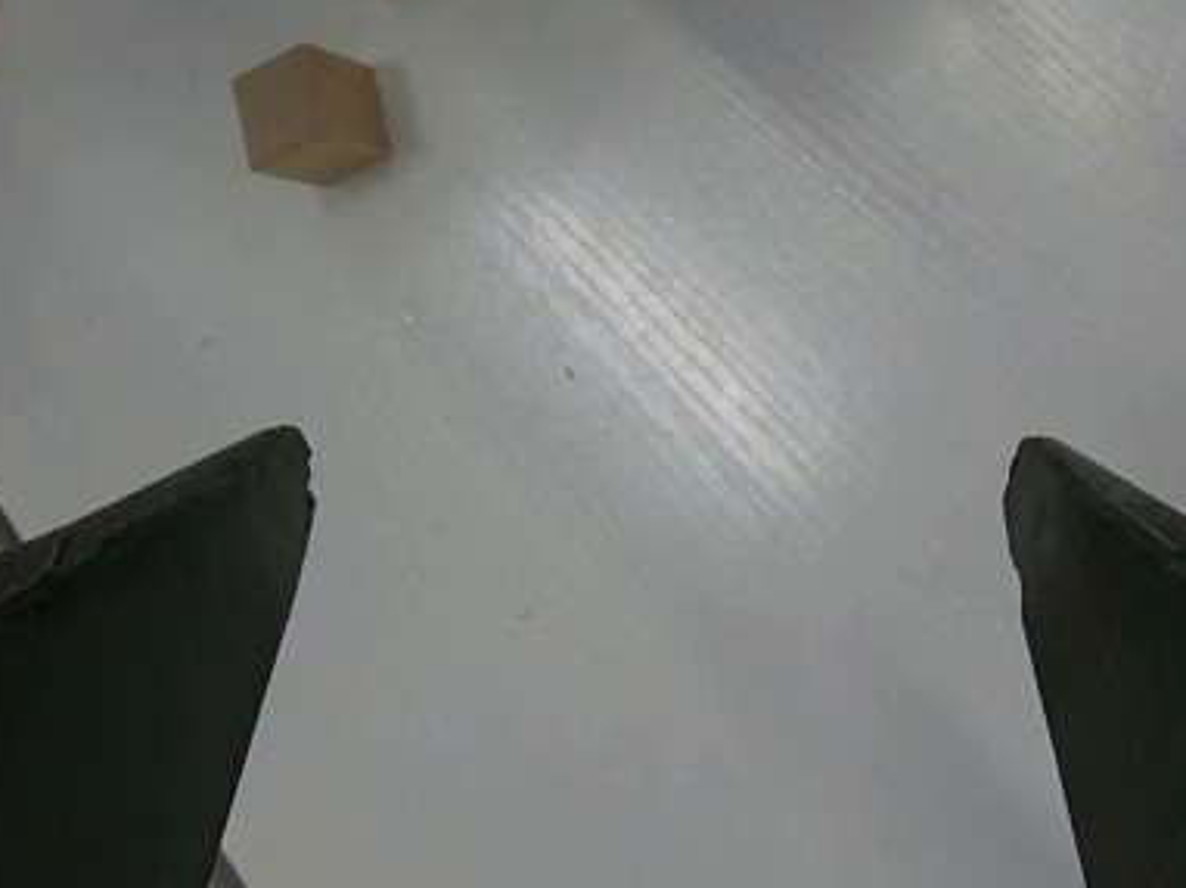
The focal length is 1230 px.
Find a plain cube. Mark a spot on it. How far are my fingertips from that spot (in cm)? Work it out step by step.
Where the fingertips would meet: at (655, 463), depth ≈ 14.9 cm
Plain cube: at (312, 107), depth ≈ 34.6 cm
Forward = object depth - fingertip depth = 34.6 - 14.9 = 19.7 cm
Right of the fingertips ≈ -10.5 cm
Down from the fingertips ≈ -7.6 cm
Total distance = √(forward² + right² + down²) = √(19.7² + (-10.5)² + (-7.6)²) = 23.6 cm
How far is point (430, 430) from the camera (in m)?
0.36
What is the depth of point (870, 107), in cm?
30.7
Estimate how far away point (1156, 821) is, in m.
0.10
